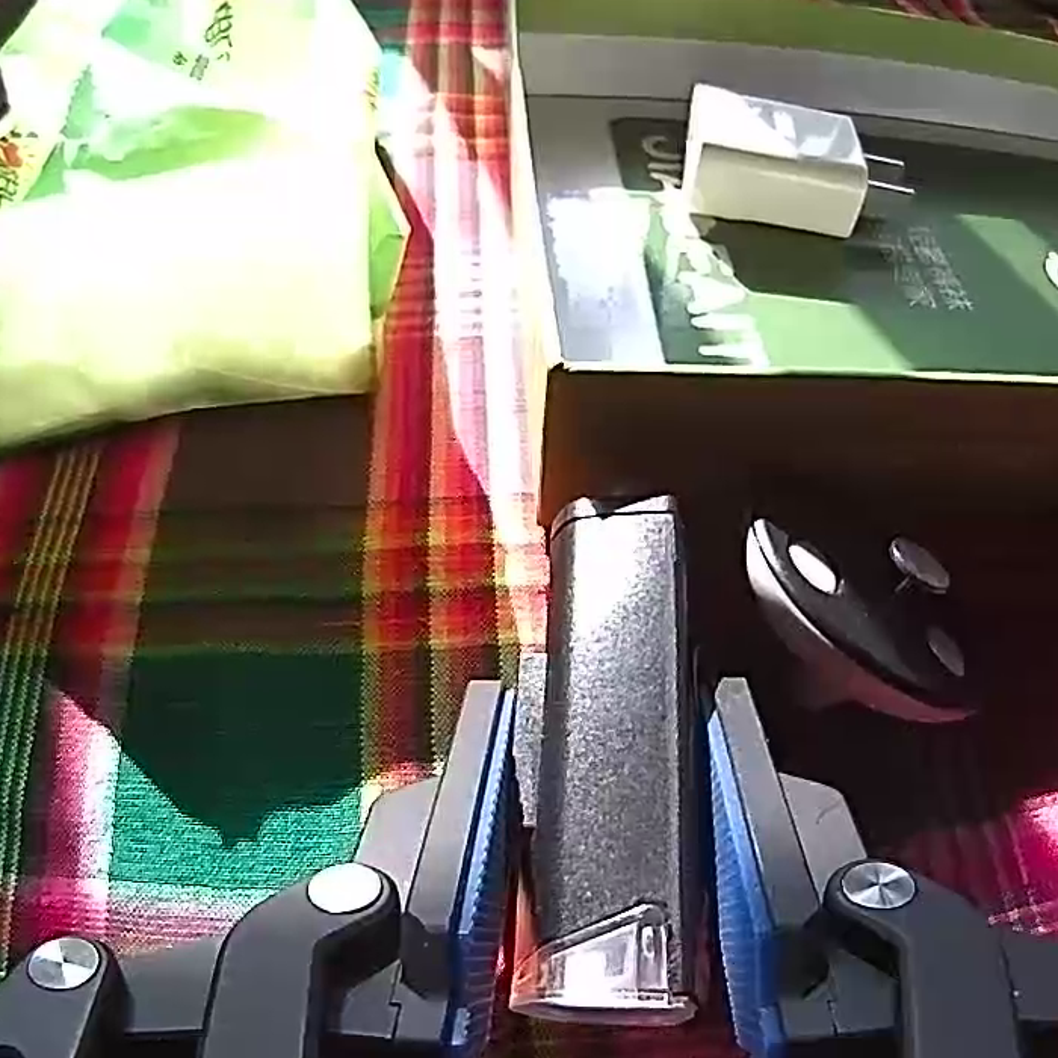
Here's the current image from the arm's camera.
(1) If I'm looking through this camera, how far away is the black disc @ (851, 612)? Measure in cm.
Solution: 12.0cm
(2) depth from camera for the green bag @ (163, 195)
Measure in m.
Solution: 0.125m
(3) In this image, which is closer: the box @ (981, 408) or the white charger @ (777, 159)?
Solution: the box
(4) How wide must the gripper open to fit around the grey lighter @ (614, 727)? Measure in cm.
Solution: 1.8cm
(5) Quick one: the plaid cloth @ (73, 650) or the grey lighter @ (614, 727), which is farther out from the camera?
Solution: the plaid cloth
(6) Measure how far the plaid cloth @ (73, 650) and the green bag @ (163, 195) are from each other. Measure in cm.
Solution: 7.2cm
